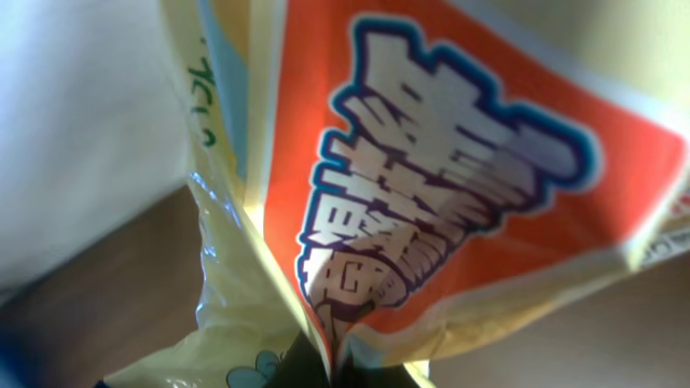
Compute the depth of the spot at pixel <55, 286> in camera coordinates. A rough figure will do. Approx. 0.36 meters
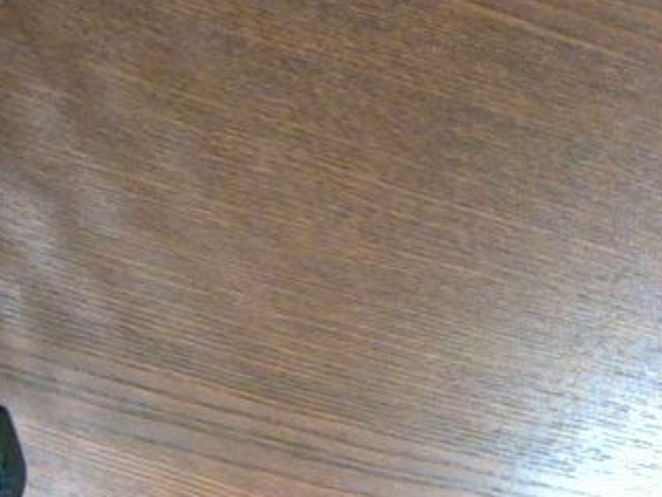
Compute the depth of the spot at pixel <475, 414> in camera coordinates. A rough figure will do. Approx. 0.22 meters
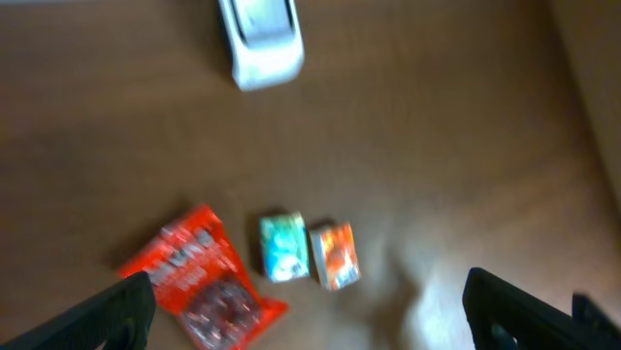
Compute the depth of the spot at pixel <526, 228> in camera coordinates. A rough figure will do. Approx. 0.60 meters
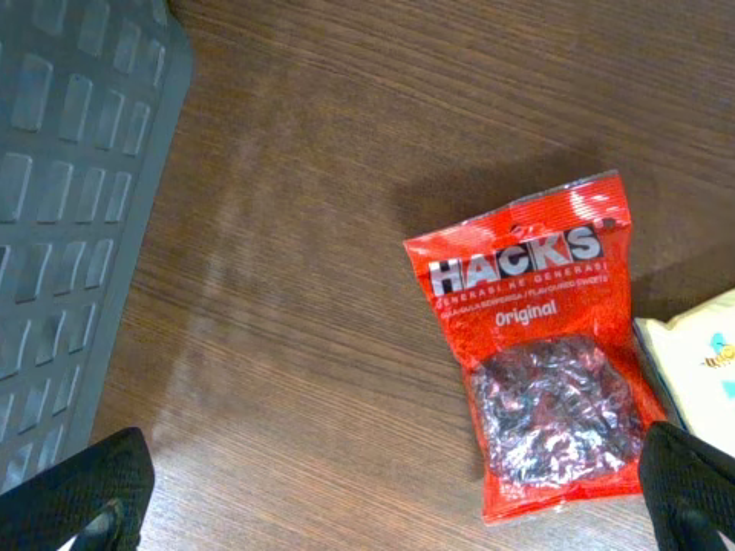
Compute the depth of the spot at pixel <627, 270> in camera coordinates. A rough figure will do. Approx. 0.24 meters
